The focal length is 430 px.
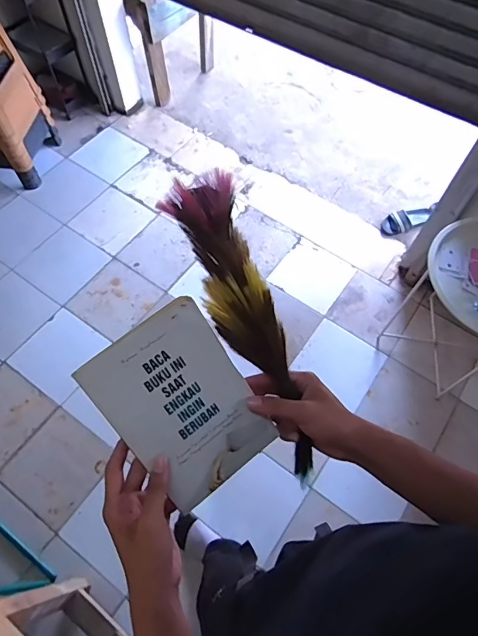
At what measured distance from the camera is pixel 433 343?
5.374 feet

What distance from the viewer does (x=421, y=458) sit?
0.46 metres

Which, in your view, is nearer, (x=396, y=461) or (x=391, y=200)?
(x=396, y=461)

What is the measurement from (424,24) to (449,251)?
0.61m

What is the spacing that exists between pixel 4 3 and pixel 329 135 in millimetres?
1527

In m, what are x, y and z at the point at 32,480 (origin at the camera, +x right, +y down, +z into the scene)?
(-0.683, 0.540, 1.447)

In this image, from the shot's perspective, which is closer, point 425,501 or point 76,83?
point 425,501

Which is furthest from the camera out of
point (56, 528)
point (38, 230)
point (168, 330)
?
point (38, 230)

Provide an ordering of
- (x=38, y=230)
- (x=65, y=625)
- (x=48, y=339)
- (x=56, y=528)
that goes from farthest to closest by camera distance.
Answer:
1. (x=38, y=230)
2. (x=48, y=339)
3. (x=56, y=528)
4. (x=65, y=625)

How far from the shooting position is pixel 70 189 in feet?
6.55

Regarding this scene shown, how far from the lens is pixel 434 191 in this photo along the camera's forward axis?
1956 mm

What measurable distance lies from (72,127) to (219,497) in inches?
75.48

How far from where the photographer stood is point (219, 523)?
6.259 feet

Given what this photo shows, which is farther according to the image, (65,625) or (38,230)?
(38,230)

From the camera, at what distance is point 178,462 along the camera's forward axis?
0.46 metres

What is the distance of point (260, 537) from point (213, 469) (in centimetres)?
158.2

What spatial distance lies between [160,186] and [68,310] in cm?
72.0

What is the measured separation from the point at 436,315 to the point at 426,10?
3.365ft

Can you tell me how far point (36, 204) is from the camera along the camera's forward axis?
1.93m

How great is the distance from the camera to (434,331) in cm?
166.7

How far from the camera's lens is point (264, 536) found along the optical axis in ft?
6.04

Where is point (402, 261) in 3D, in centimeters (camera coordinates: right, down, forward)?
(68.5, -23.8, 178.9)

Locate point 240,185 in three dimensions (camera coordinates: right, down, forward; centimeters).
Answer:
(0.6, -61.6, 200.0)
